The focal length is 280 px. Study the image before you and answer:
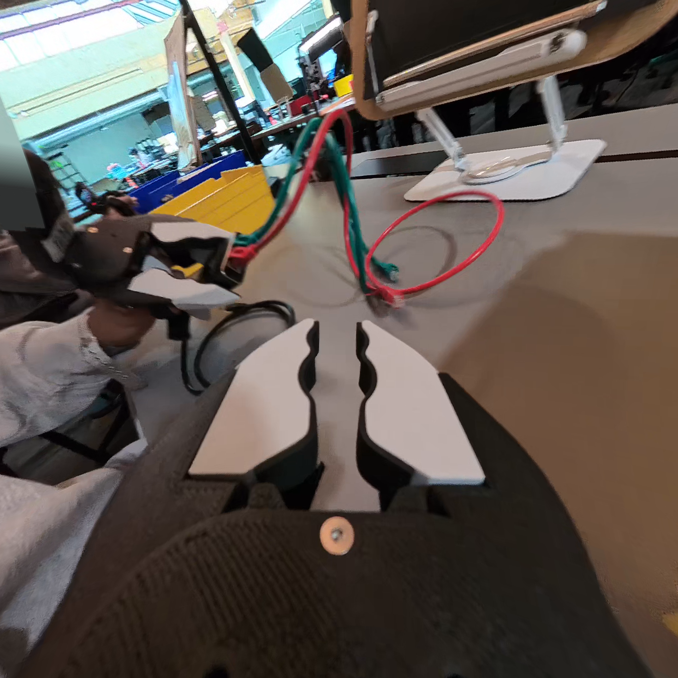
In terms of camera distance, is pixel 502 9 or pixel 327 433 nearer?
pixel 327 433

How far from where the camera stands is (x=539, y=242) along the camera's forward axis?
0.940ft

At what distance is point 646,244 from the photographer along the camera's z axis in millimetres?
239

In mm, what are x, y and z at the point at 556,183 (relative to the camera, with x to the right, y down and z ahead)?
(264, -189, 345)

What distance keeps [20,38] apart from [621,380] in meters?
7.380

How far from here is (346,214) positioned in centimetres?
27.6

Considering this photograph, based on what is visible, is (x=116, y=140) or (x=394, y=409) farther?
(x=116, y=140)

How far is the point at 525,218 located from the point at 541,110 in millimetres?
1976

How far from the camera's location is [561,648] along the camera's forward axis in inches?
1.55

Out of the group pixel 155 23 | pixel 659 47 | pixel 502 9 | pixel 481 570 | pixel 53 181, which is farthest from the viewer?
pixel 155 23

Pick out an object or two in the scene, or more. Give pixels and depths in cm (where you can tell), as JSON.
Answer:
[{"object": "yellow bin", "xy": [227, 205], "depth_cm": 56.3}, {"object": "blue bin", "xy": [183, 183]}, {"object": "coiled black cable", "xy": [209, 340]}, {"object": "white laptop stand", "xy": [513, 172], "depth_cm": 39.1}]

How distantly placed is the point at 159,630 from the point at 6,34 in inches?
289.50

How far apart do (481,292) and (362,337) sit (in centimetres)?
19.8

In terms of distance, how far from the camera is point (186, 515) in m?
0.056

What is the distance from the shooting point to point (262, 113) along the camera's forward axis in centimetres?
387.0

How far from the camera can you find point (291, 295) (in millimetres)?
382

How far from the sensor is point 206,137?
3.799 m

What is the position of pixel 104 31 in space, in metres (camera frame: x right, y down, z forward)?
(-3.634, -4.755, 4.405)
